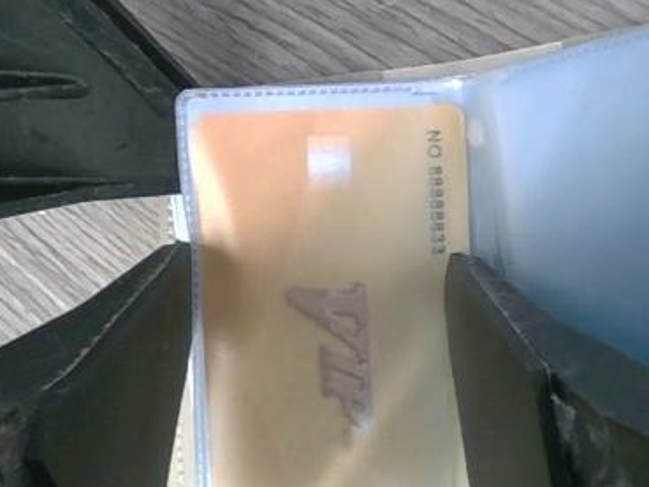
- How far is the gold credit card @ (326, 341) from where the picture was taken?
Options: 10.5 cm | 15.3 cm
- 15.3 cm
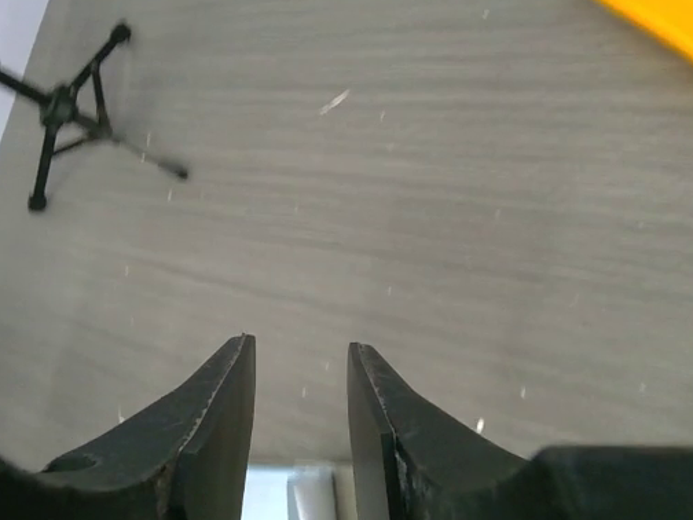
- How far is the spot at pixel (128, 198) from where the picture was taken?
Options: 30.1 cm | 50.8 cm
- 50.8 cm
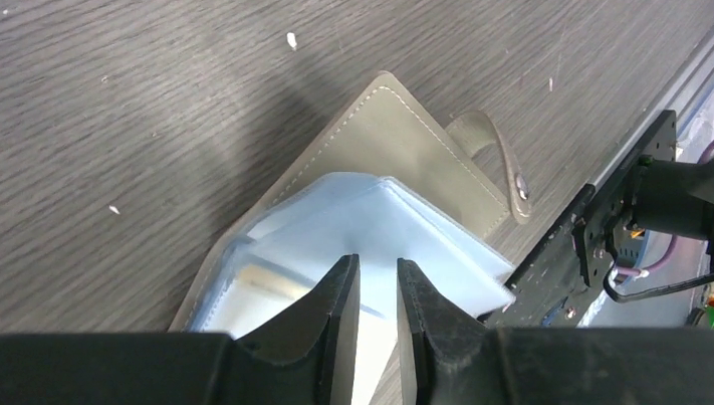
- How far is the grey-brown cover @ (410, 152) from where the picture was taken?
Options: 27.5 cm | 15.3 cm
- 15.3 cm
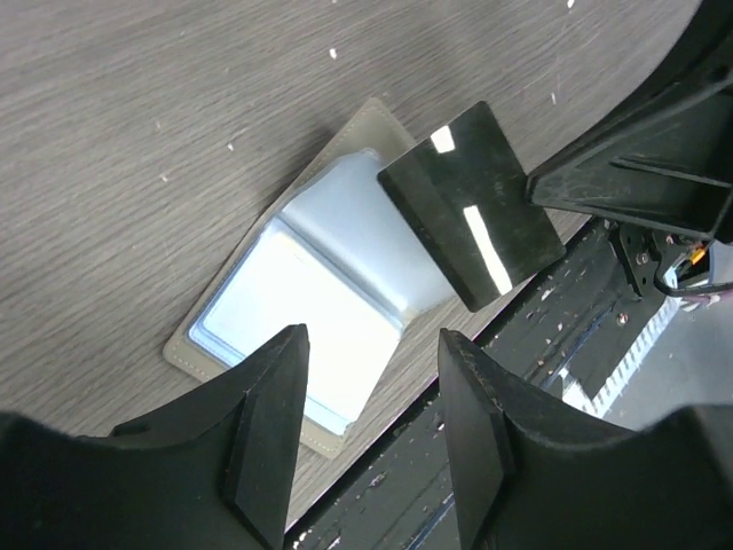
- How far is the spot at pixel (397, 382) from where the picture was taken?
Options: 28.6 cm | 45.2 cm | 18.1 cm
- 28.6 cm
